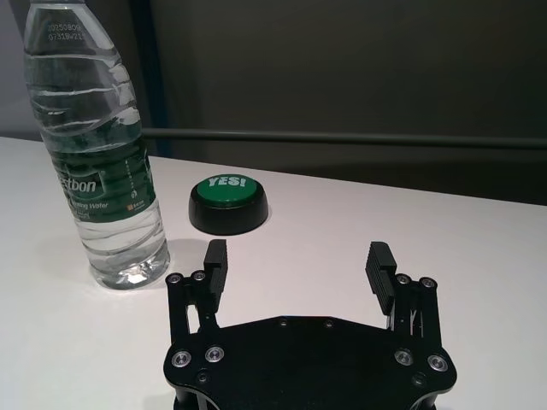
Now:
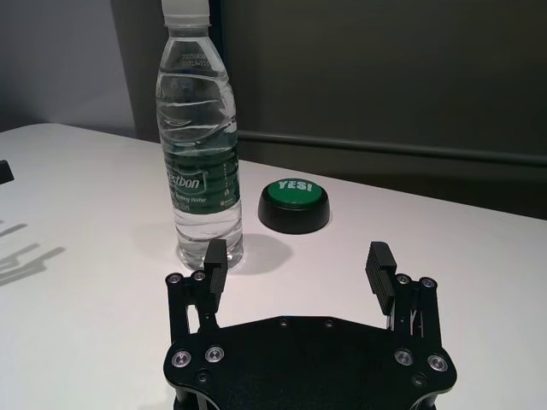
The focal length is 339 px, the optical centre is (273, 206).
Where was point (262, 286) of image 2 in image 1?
hidden
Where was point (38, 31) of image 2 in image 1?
out of view
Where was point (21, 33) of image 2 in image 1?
out of view
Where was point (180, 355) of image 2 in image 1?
on the gripper
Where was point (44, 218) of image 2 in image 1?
out of view
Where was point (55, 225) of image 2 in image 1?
out of view
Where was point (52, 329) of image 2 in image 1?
out of view
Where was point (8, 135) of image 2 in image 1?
out of view
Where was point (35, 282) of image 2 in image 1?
out of view
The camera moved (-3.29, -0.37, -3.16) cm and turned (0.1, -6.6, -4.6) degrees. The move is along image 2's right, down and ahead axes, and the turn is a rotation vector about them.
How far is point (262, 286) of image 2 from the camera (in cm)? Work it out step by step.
In image 1: hidden, so can't triangulate
Depth ~ 33.7 cm
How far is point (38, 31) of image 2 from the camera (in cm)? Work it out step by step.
In image 1: out of view, so can't triangulate
Depth ~ 67.0 cm
